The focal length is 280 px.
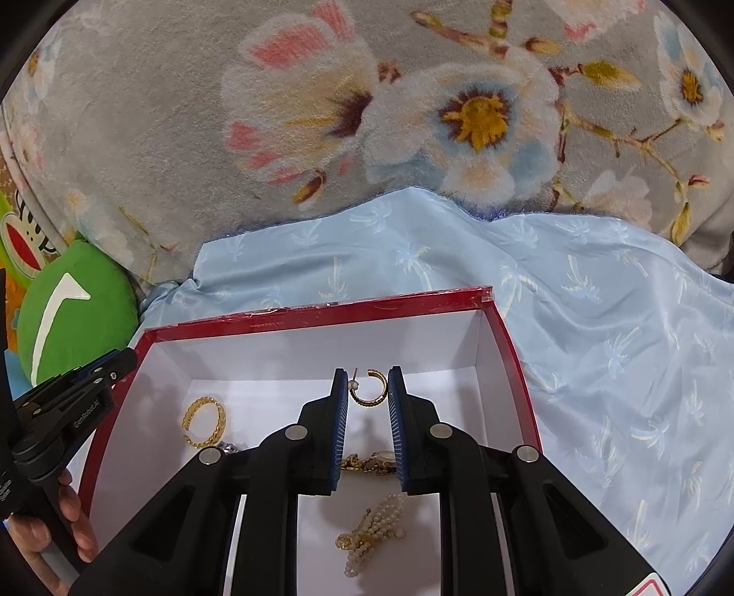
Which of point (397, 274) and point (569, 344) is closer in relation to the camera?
point (569, 344)

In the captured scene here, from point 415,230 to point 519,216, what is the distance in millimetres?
132

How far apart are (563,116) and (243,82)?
31.1 cm

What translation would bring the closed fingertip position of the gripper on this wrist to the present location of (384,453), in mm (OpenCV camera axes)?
(10, 69, 58)

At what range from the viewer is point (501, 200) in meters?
0.287

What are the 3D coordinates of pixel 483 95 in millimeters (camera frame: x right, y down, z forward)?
(103, -191, 188)

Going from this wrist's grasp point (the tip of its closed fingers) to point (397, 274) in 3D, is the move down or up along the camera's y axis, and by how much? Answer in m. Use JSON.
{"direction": "up", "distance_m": 0.069}

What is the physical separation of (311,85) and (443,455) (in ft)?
0.922

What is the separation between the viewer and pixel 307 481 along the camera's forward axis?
64 millimetres

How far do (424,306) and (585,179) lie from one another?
26.9 centimetres

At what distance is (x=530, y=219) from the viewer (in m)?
0.280

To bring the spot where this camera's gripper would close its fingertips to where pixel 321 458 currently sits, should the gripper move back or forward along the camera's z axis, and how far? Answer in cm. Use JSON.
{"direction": "back", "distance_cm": 5.9}

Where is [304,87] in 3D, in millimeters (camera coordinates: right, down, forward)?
(-58, -199, 196)

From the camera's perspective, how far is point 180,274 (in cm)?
41.2

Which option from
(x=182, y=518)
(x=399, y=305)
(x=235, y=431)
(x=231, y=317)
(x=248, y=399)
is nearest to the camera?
(x=182, y=518)

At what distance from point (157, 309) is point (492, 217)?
1.773 feet

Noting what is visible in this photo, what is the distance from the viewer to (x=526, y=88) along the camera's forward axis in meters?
0.170

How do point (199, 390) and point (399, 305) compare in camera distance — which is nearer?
point (399, 305)

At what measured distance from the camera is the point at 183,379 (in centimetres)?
27.5

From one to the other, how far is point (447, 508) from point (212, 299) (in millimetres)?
379

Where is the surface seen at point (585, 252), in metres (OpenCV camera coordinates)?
(0.231, -0.060, 0.236)

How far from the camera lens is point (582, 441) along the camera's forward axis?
0.482ft

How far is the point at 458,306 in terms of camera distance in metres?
0.181

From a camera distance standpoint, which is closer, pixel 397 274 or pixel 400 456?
pixel 400 456

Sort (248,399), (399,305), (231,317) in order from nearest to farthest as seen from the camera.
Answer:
(399,305)
(231,317)
(248,399)

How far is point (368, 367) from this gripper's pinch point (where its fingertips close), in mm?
109

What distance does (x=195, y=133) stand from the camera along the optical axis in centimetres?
22.5
